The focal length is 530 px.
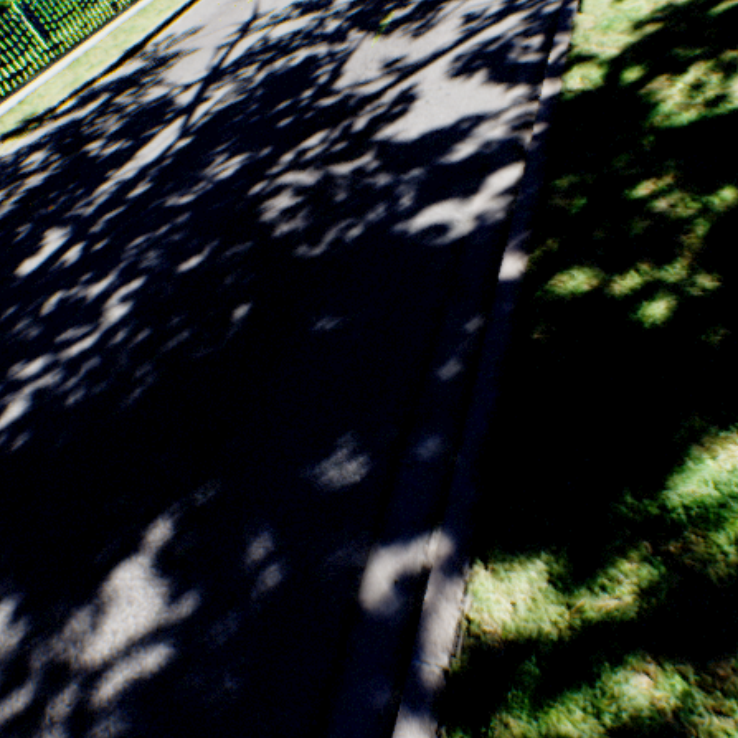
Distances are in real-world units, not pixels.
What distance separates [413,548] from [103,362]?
120 inches

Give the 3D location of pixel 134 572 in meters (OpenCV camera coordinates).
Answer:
(-1.23, 1.07, 2.98)

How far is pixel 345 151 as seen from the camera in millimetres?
5078

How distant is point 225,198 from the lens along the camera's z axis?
5.33 metres

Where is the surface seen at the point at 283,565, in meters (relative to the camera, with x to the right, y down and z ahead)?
(-0.41, 0.95, 2.68)

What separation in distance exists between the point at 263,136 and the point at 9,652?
202 inches

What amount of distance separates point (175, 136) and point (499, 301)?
5.73 m

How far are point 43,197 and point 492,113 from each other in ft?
19.6

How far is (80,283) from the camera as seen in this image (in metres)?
5.28

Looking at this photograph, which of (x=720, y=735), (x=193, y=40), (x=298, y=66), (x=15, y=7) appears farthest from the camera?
(x=15, y=7)

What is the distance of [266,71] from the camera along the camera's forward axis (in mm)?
7328

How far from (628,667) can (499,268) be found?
2.29 meters

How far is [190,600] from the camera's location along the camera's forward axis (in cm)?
276

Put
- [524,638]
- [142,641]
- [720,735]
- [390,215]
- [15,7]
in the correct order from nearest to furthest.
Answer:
[720,735] → [524,638] → [142,641] → [390,215] → [15,7]

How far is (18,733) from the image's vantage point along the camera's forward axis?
8.77ft

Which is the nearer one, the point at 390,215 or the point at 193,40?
the point at 390,215

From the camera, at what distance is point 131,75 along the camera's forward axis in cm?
977

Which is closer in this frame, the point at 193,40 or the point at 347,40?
the point at 347,40

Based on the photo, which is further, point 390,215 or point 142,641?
point 390,215

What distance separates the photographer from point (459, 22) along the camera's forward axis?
20.1 ft

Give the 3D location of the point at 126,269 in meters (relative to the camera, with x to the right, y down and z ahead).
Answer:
(-2.26, -0.95, 5.12)

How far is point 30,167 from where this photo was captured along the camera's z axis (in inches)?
323

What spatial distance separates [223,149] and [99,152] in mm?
2577
